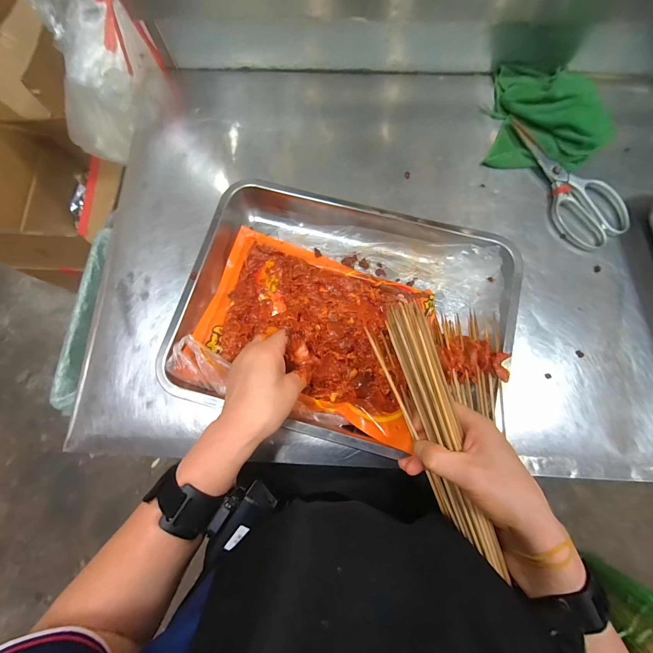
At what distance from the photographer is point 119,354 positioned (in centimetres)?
40.8

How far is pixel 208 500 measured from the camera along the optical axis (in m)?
0.26

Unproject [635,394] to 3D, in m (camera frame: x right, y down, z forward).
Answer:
(0.386, 0.085, 0.389)

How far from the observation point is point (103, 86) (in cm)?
47.1

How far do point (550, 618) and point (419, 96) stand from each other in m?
0.64

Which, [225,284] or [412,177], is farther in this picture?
[412,177]

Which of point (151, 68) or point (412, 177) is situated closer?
point (412, 177)

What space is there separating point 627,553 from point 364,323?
3.793ft

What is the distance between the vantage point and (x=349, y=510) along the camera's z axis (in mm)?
248

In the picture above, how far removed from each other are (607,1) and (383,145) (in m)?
0.36

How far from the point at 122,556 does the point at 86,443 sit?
0.671ft

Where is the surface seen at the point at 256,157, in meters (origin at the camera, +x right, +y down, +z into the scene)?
(-0.108, -0.259, 0.477)

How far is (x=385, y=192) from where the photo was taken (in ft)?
1.52

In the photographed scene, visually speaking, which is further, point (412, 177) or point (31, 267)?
point (31, 267)

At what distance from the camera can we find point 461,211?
1.489 feet

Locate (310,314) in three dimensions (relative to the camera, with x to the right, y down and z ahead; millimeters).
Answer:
(-21, -15, 389)

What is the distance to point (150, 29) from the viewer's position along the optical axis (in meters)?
0.46

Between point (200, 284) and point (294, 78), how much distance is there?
0.38 m

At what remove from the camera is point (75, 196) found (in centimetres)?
109.2

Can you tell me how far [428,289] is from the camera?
412 mm

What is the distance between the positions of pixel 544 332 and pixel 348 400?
276 mm

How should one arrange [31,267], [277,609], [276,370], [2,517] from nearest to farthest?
[277,609], [276,370], [31,267], [2,517]

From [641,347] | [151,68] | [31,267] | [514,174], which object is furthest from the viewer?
[31,267]
